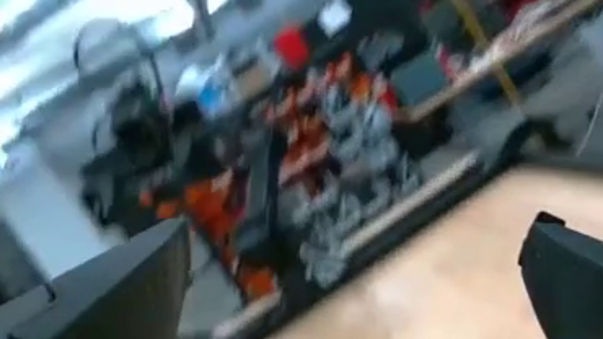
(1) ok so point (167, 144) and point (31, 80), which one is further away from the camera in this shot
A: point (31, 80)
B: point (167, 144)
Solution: A
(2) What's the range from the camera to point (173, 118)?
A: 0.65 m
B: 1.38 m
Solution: A
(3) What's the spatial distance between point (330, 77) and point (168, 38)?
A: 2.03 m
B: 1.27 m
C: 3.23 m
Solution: A
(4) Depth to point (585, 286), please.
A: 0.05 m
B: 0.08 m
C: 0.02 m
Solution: B
